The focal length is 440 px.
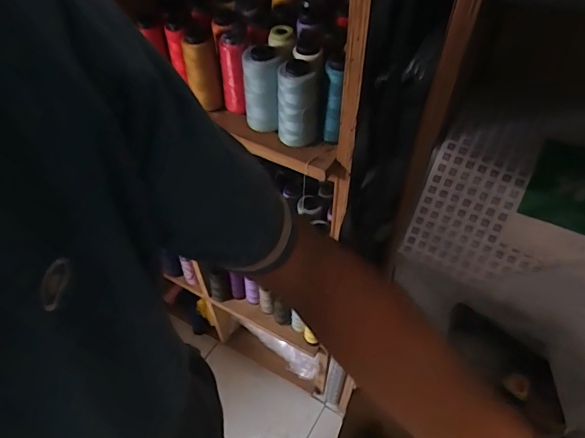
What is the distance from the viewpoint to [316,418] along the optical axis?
51.79 inches

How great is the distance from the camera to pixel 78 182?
19.7 cm

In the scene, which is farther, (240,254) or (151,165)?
(240,254)

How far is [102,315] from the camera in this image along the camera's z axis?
0.233 m

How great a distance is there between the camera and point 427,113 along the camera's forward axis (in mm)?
467

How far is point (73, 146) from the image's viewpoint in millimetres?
191

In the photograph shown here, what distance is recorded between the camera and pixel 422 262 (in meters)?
0.509

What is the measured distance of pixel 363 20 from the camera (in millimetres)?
428

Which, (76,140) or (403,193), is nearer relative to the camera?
(76,140)

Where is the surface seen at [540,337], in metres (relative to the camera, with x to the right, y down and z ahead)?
(0.259, 0.124, 0.460)

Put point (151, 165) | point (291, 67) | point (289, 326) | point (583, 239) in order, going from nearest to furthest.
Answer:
point (151, 165), point (583, 239), point (291, 67), point (289, 326)

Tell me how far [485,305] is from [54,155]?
43.2 cm

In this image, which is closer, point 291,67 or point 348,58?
point 348,58

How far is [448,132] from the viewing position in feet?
1.571

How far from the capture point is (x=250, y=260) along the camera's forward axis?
0.282m

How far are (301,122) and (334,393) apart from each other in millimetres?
1005

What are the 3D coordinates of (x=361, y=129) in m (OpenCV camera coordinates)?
(0.085, -0.110, 0.538)

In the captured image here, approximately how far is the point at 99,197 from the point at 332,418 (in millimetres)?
1272

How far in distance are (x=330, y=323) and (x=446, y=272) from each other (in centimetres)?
23.7

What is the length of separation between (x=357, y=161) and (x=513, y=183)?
196 millimetres

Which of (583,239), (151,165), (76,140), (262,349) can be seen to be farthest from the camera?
(262,349)

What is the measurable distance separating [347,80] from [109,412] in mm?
391

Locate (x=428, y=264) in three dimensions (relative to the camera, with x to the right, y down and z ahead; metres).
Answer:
(0.157, 0.052, 0.506)
